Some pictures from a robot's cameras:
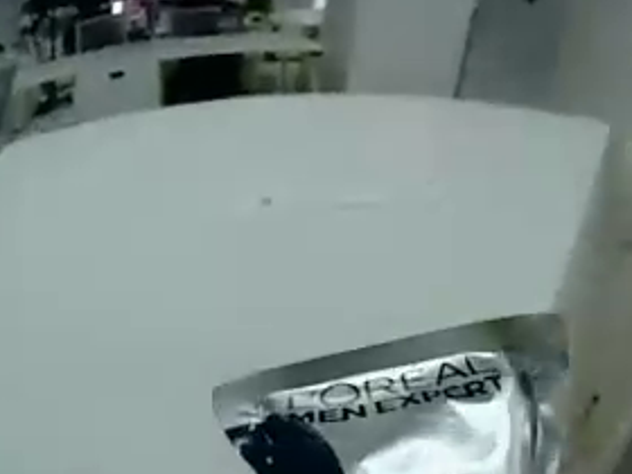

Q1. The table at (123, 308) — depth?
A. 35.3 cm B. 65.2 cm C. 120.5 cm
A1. A.

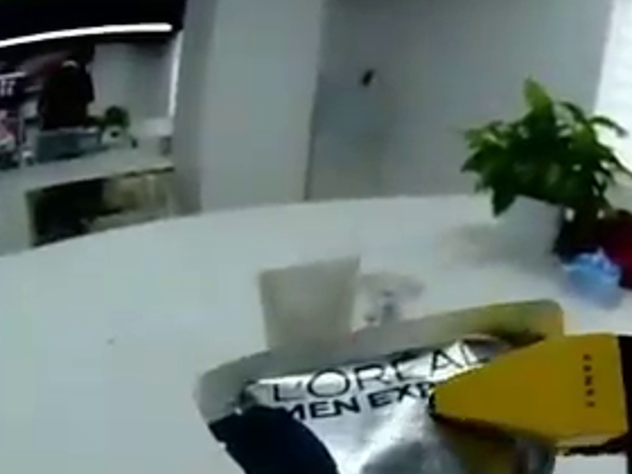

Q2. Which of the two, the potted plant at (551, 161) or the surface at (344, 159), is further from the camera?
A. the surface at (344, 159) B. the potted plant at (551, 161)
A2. A.

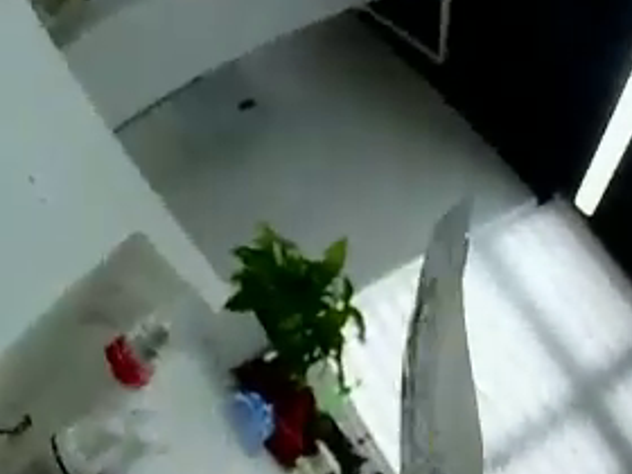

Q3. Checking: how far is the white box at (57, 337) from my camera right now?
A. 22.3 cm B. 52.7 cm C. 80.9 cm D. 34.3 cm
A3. A.

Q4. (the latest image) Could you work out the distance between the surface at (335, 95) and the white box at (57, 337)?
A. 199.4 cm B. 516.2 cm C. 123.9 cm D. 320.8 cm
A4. D.

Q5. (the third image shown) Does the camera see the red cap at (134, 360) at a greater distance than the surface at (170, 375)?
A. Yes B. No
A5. B.

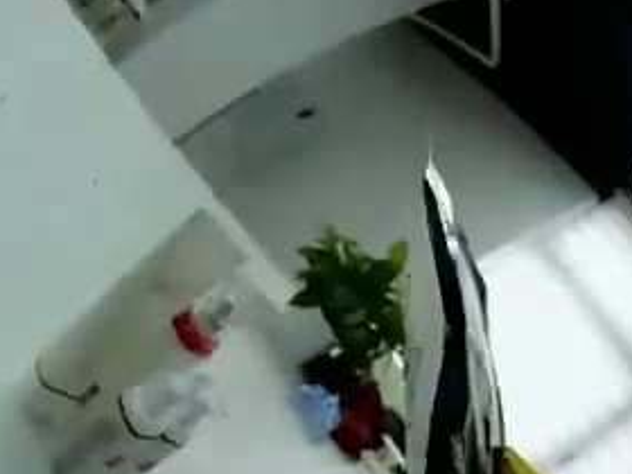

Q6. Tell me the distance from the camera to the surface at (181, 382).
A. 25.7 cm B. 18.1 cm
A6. A.

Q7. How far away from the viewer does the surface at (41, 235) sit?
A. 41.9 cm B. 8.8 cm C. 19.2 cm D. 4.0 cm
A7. A.

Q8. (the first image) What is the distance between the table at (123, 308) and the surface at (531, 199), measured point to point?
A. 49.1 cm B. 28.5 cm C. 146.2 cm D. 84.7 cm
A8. A.

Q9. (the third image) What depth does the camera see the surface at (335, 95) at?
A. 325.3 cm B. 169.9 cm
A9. A.

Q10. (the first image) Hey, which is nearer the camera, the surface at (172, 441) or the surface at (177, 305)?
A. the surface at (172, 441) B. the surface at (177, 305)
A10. A.

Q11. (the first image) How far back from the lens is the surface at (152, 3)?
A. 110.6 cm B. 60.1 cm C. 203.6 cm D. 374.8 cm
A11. D.

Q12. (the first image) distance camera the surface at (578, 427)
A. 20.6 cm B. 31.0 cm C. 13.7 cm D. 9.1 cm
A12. A.

